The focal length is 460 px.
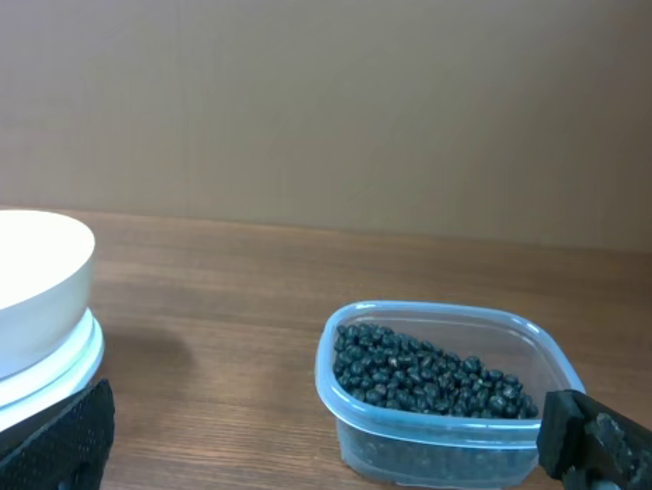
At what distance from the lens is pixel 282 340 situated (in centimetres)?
41.0

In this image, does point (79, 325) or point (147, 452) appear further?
point (79, 325)

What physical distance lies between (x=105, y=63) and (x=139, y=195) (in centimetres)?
17.2

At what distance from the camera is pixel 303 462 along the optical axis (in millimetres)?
297

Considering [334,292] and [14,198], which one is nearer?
[334,292]

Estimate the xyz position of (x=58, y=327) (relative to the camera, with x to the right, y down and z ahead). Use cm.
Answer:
(-17.7, 5.5, 30.3)

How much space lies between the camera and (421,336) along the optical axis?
334 millimetres

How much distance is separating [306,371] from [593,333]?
291 mm

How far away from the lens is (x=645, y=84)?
531 millimetres

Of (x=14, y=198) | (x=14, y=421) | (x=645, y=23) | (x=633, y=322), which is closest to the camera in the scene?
(x=14, y=421)

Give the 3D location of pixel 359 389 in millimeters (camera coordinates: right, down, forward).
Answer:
(20, 85, 266)

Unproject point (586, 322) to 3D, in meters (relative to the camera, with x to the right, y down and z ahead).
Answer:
(0.269, 0.080, 0.462)

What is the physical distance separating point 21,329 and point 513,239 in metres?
0.571

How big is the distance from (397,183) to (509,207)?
15.6cm

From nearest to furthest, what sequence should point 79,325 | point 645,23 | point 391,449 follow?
point 391,449
point 79,325
point 645,23

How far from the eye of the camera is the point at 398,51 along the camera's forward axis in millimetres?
534

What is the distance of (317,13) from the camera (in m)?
0.523

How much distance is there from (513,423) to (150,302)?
1.140ft

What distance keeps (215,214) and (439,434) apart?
0.478 meters

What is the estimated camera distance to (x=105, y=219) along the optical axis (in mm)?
621

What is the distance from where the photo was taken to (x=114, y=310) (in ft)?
1.431

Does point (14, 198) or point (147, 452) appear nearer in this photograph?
point (147, 452)

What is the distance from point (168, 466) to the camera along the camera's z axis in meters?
0.289
